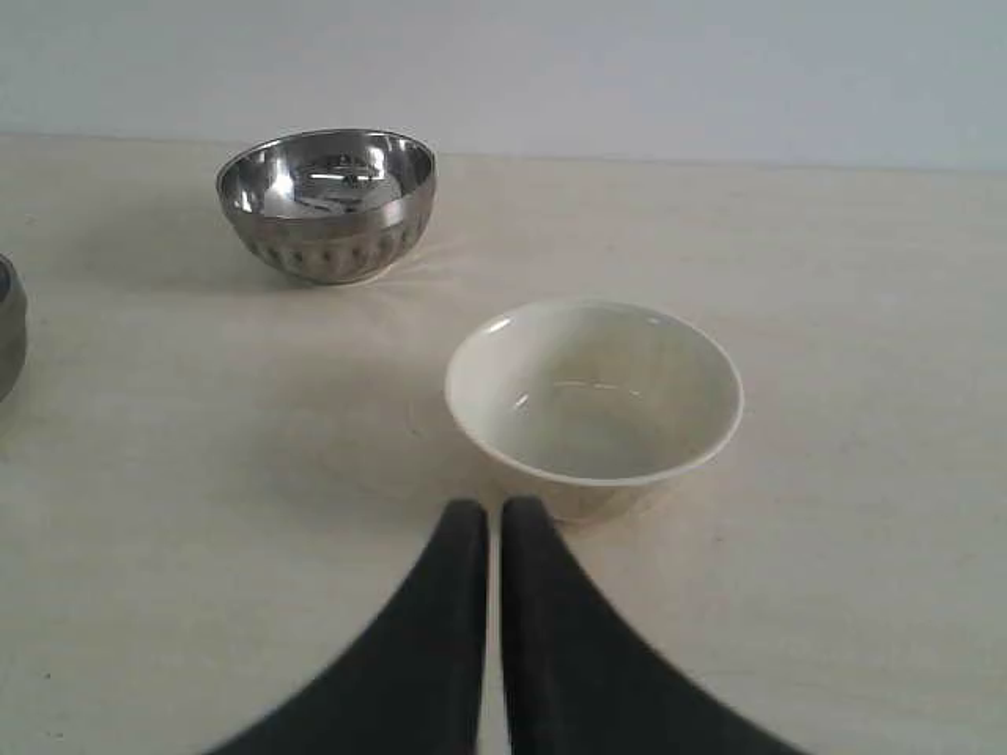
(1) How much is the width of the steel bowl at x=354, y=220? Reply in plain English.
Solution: 12.4 centimetres
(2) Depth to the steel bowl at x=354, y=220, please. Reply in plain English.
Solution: Somewhere near 45.2 centimetres.
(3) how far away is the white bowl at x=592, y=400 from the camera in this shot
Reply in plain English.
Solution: Around 40.8 centimetres.
